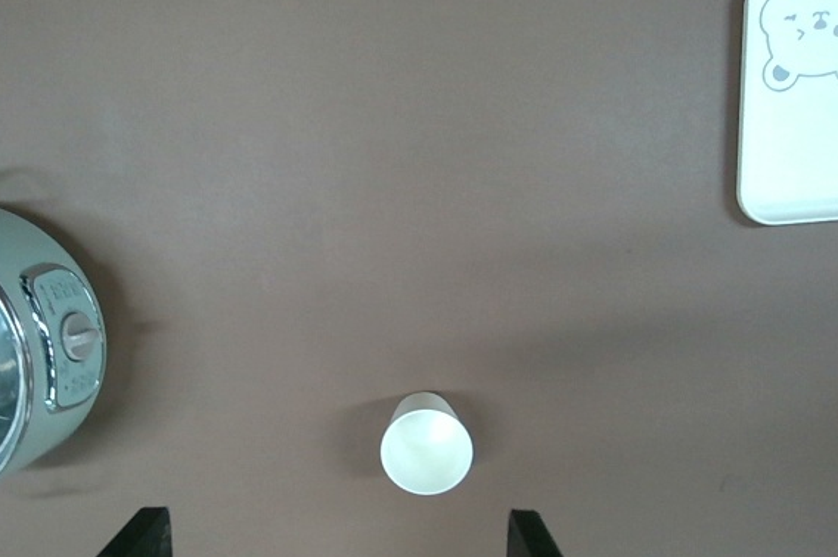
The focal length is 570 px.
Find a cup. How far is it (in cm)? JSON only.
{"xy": [427, 444], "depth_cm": 47.8}
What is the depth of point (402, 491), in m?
0.576
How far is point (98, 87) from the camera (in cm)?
51.1
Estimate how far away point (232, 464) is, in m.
0.574
